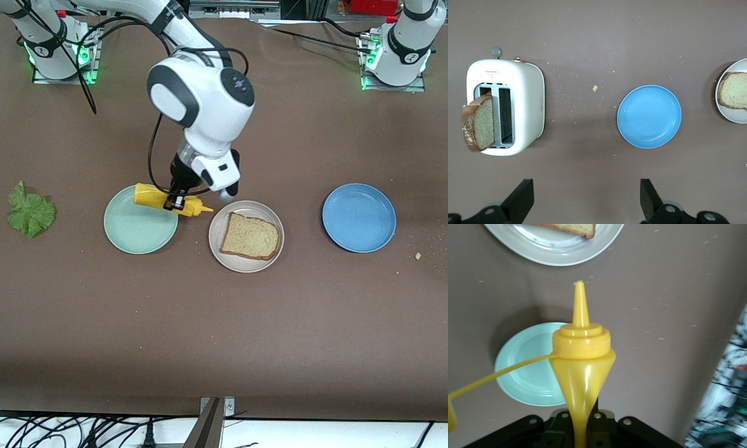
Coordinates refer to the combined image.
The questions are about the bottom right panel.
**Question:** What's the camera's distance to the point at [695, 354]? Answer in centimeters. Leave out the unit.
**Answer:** 49.0

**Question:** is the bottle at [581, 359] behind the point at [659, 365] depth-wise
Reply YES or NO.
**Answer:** NO

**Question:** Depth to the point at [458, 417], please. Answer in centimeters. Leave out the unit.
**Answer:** 36.2

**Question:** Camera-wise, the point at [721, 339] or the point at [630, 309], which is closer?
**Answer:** point at [630, 309]

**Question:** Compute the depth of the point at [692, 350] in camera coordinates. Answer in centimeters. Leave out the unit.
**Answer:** 47.7

